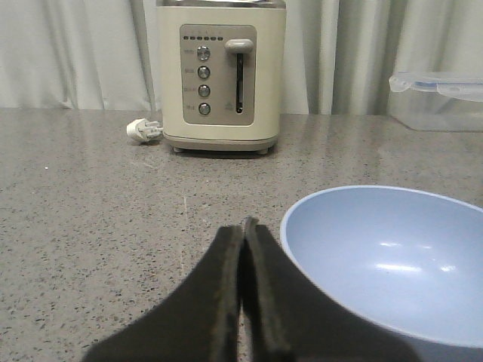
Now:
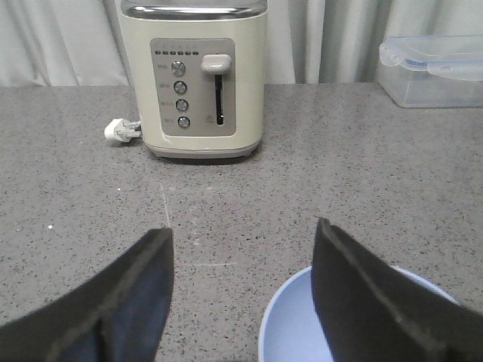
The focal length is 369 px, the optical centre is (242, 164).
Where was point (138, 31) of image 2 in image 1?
[170, 17]
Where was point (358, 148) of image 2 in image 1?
[374, 153]
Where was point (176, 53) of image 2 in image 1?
[202, 38]
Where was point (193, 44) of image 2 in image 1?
[218, 29]
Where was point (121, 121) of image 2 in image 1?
[143, 120]
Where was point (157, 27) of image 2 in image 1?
[187, 13]
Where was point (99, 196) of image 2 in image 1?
[116, 174]
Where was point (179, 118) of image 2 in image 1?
[201, 105]
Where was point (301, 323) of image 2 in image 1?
[324, 249]
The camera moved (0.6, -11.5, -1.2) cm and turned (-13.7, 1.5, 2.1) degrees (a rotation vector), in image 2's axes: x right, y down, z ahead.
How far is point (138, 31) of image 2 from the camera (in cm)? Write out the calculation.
Same point in image 1: (170, 17)
Lens distortion: small
Corrected for the turn = (170, 17) rotated by (13.7, -1.5, -2.1) degrees = (141, -96)
Shift in y = -96 - 31 = -127 px
Pixels from centre = -96 - 164 = -260 px
Depth = (focal length * move down - pixels from centre * move ahead) / shift = (369 * (-11.5) - (-260) * (-1.2)) / (-127) = (-4243.5 - 312) / (-127) = -4555.5 / (-127) = 35.9 cm
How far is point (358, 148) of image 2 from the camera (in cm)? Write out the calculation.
Same point in image 1: (374, 153)
Lens distortion: small
Corrected for the turn = (374, 153) rotated by (13.7, -1.5, -2.1) degrees = (366, 58)
Shift in y = 58 - 148 = -90 px
Pixels from centre = 58 - 164 = -106 px
Depth = (focal length * move down - pixels from centre * move ahead) / shift = (369 * (-11.5) - (-106) * (-1.2)) / (-90) = (-4243.5 - 127.2) / (-90) = -4370.7 / (-90) = 48.6 cm
